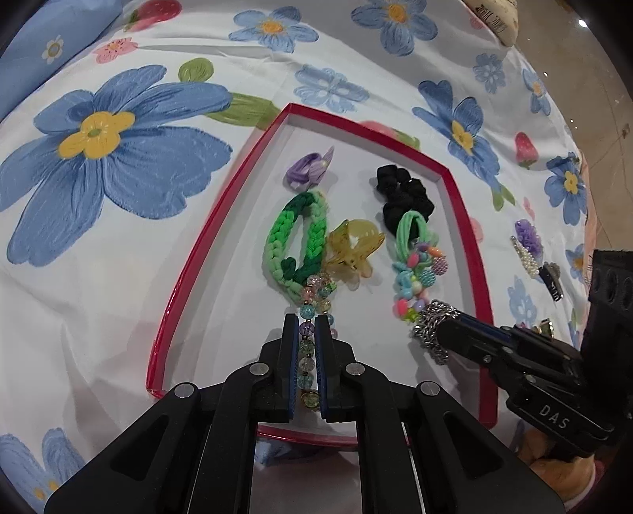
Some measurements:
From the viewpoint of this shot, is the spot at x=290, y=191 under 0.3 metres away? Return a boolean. True
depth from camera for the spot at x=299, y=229 Around 0.174 metres
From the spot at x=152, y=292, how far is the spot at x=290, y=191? Around 0.128 metres
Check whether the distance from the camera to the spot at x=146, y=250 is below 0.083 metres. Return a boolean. False
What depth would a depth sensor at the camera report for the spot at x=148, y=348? Around 0.102 metres
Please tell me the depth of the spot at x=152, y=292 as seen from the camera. Around 0.116 metres
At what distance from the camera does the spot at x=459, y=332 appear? Around 0.124 metres
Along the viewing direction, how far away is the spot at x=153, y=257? Around 0.124 metres
